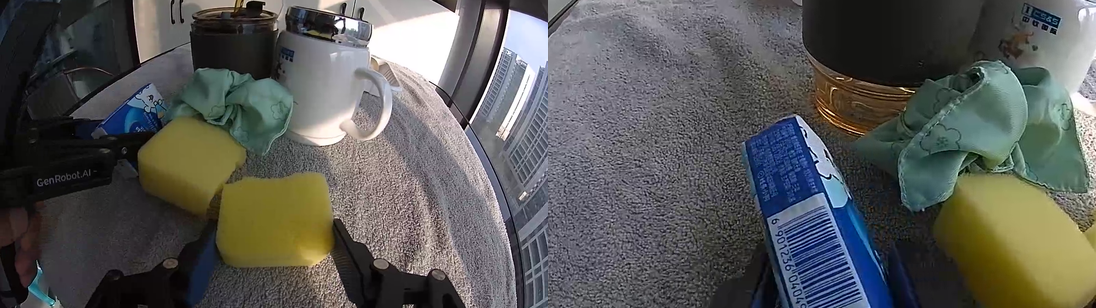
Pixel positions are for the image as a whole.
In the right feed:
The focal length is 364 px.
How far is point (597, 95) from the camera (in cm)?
20.6
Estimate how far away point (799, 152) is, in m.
0.123
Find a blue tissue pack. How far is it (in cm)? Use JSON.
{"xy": [814, 247], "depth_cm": 9.8}
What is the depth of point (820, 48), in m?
0.160
